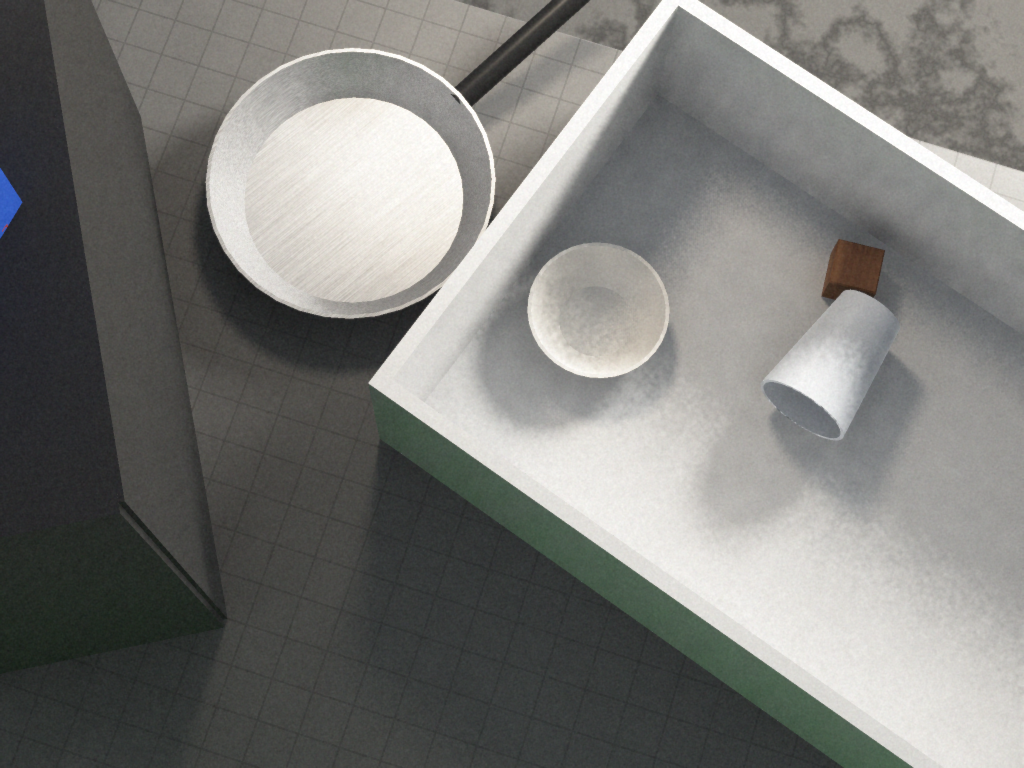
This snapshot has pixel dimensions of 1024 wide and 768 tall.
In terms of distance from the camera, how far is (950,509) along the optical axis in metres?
1.524

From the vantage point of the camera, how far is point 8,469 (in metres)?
1.056

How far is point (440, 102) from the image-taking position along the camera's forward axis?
158.4cm

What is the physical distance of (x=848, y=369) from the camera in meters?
1.479

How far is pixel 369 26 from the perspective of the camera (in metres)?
1.633

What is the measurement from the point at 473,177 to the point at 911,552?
478 millimetres

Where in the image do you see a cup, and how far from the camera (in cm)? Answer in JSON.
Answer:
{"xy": [833, 365], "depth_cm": 147.7}

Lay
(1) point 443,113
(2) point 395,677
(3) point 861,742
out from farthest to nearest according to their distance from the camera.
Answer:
(1) point 443,113
(2) point 395,677
(3) point 861,742

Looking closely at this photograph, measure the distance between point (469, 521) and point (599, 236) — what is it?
0.882ft

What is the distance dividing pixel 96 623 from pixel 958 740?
675mm

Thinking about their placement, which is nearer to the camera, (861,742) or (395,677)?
(861,742)

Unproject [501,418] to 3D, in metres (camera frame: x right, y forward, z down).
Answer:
(-0.009, 1.537, 0.028)

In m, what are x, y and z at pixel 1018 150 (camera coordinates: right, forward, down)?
(0.648, 2.382, -0.299)

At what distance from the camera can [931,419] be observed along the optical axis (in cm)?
154.4

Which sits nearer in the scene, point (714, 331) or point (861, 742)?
point (861, 742)

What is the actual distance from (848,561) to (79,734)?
62.9 cm

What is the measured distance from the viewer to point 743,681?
1.430 m

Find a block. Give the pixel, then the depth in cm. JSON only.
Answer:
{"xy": [852, 269], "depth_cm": 153.6}

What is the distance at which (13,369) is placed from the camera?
107.2cm
